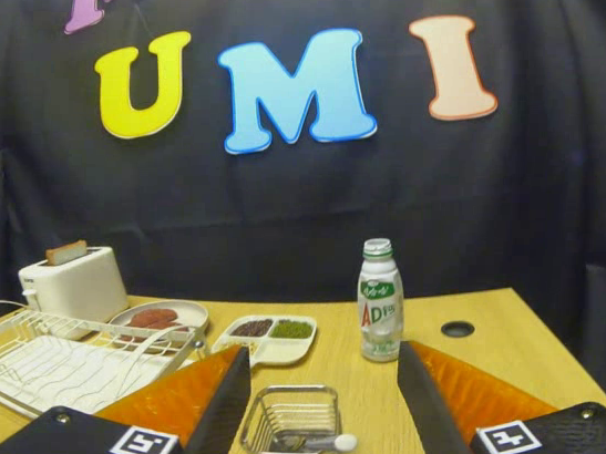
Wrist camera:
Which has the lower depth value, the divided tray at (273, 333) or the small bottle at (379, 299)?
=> the small bottle
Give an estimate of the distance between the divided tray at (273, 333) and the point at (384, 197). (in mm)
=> 407 mm
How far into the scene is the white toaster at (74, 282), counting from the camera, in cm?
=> 58.1 cm
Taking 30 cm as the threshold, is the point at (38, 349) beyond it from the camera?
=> yes
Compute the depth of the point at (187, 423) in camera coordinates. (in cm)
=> 8.6 cm
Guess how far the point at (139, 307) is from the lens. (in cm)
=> 68.6 cm
